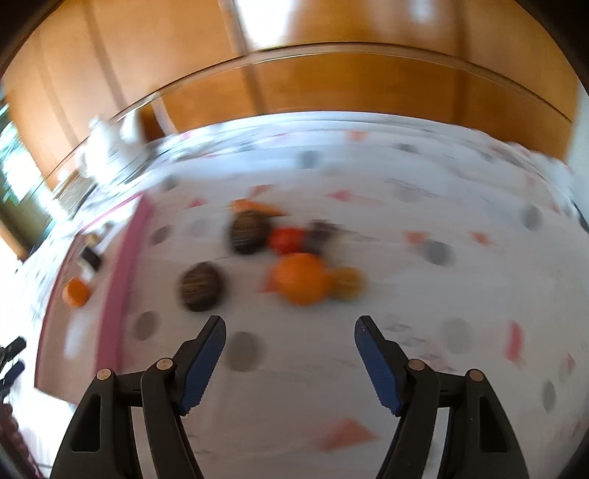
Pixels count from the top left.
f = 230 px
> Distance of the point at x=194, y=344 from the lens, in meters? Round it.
approximately 0.08 m
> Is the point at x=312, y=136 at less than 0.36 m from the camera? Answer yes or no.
yes
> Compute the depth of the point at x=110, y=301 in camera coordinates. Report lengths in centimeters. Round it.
approximately 16 cm
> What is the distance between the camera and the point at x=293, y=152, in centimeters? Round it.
approximately 28 cm
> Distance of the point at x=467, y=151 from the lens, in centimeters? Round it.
approximately 21 cm
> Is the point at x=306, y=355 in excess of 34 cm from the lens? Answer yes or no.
no
